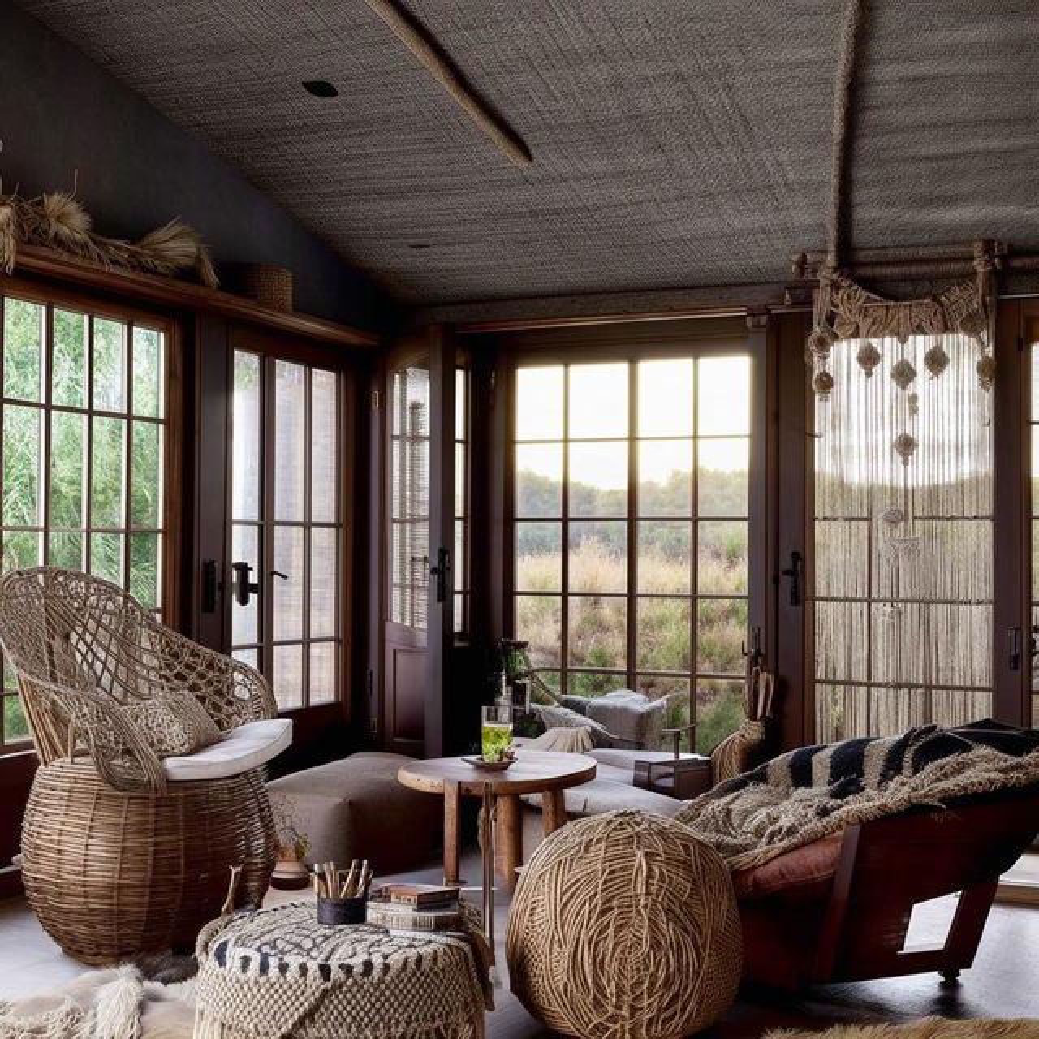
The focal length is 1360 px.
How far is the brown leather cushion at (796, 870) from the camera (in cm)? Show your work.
Edge pixels: (736, 894), (840, 852)
Physical size ~ 26.9 cm
Apparent size = sqrt((840 - 736)**2 + (894 - 852)**2) = 112 px
Depth = focal length * physical size / apparent size = 1360 * 26.9 / 112 = 326.6 cm
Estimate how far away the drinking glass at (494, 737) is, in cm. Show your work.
Edge pixels: (497, 703), (496, 762)
Physical size ~ 17.6 cm
Apparent size = sqrt((497 - 496)**2 + (762 - 703)**2) = 59 px
Depth = focal length * physical size / apparent size = 1360 * 17.6 / 59 = 405.7 cm
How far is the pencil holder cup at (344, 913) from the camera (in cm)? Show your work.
Edge pixels: (316, 912), (366, 911)
Physical size ~ 10.6 cm
Apparent size = sqrt((366 - 316)**2 + (912 - 911)**2) = 50 px
Depth = focal length * physical size / apparent size = 1360 * 10.6 / 50 = 288.3 cm
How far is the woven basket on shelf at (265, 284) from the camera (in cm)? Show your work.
Edge pixels: (244, 286), (294, 286)
Physical size ~ 19.1 cm
Apparent size = 294 - 244 = 50 px
Depth = focal length * physical size / apparent size = 1360 * 19.1 / 50 = 519.5 cm
